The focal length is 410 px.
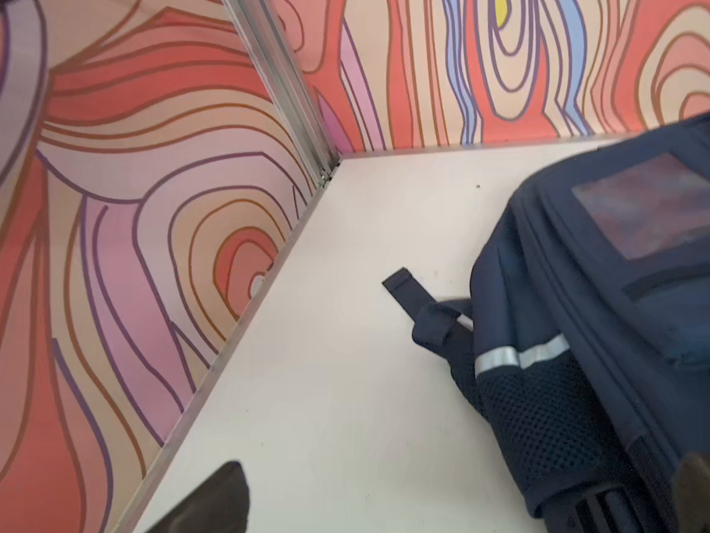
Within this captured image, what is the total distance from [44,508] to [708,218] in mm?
456

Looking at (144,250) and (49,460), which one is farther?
(144,250)

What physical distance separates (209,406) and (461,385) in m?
0.208

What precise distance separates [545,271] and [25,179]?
1.139 feet

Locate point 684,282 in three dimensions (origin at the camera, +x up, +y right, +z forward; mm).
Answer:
(-7, 155, 164)

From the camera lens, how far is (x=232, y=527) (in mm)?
100

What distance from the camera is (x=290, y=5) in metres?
0.489

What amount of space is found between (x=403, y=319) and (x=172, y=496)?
0.200m

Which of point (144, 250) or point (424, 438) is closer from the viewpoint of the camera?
point (424, 438)

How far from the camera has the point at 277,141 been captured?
0.543 meters

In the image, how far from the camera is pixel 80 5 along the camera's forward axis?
35.7cm

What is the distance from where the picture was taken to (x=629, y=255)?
195 mm

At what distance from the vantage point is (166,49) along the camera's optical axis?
0.417m

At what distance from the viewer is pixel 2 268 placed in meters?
0.320

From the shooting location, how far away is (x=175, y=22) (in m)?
0.427

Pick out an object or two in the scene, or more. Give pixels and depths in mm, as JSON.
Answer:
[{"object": "black buckle", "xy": [606, 529], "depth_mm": 155}]

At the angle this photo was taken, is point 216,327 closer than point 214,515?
No

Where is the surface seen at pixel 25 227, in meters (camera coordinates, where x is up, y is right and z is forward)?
(0.025, -0.212, 0.329)
